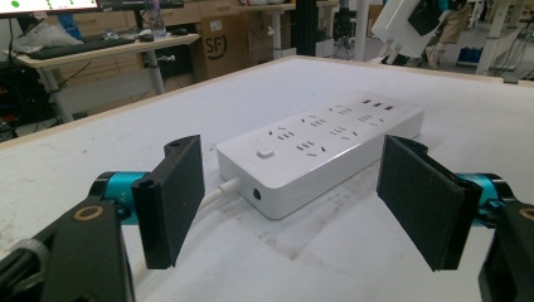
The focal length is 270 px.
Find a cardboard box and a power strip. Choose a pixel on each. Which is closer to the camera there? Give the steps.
Cardboard box: at (219, 50), depth ≈ 269.6 cm
Power strip: at (291, 159), depth ≈ 21.5 cm
Depths: 21.5 < 269.6
Closer: power strip
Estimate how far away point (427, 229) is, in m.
0.078
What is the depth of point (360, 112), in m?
0.287
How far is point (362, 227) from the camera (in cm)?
18.8
